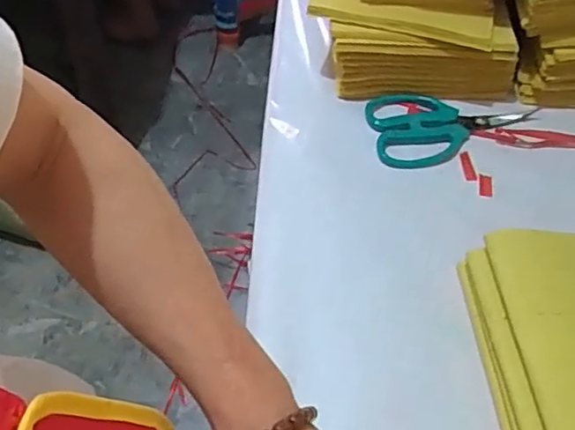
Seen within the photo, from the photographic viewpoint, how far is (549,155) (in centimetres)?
54.5

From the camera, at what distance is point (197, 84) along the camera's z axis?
1.92 metres

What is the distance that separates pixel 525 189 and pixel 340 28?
0.21 m

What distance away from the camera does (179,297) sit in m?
0.30

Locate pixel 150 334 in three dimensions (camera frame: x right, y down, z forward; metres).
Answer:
(-0.069, 0.060, 0.308)

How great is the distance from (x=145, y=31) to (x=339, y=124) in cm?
164.0

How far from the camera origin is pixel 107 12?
6.584 feet

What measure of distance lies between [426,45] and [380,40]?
4.0cm

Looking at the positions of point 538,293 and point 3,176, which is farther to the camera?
point 538,293

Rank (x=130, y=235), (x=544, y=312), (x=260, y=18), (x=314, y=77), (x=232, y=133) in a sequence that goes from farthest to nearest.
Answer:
(x=260, y=18)
(x=232, y=133)
(x=314, y=77)
(x=544, y=312)
(x=130, y=235)

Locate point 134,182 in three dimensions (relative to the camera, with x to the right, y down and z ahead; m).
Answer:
(-0.080, -0.017, 0.322)

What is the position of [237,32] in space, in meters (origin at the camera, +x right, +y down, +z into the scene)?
(-0.165, -0.606, 2.031)

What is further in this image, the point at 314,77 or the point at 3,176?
the point at 314,77

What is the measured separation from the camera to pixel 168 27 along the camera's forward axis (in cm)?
203.7

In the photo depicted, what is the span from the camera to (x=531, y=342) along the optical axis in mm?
387

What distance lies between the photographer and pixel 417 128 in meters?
0.55

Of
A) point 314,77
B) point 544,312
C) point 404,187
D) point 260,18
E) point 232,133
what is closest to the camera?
point 544,312

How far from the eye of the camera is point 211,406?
297mm

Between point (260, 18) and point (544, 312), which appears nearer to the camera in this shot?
point (544, 312)

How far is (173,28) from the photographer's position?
2044 millimetres

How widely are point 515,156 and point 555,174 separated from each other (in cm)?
3.7

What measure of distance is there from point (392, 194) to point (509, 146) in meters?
0.12
